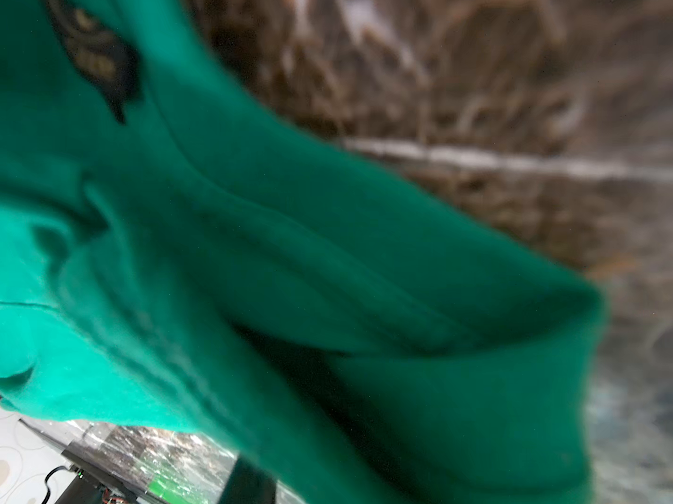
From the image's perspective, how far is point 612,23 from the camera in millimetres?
33

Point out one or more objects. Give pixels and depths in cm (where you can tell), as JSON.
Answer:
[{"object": "black label", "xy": [97, 53], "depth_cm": 4.8}, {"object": "green cloth", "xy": [234, 240]}]

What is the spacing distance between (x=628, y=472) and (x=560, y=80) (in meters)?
0.069

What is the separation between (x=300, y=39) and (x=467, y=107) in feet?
0.073

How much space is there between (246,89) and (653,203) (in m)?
0.052

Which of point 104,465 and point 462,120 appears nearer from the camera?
point 462,120

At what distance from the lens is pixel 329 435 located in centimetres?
6.9

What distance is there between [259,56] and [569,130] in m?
0.038

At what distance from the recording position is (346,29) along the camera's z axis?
39 mm

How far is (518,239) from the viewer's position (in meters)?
0.047

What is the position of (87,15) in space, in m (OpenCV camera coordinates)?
(-0.040, -0.035, 0.046)

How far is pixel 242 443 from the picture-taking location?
0.067m

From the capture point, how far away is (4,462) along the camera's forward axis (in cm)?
59.6

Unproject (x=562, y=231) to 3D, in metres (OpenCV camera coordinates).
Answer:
(0.028, -0.002, 0.045)

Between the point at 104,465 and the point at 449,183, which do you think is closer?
the point at 449,183

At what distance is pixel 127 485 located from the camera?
448mm

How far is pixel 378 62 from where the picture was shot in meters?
0.040

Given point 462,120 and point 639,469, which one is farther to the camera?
point 639,469
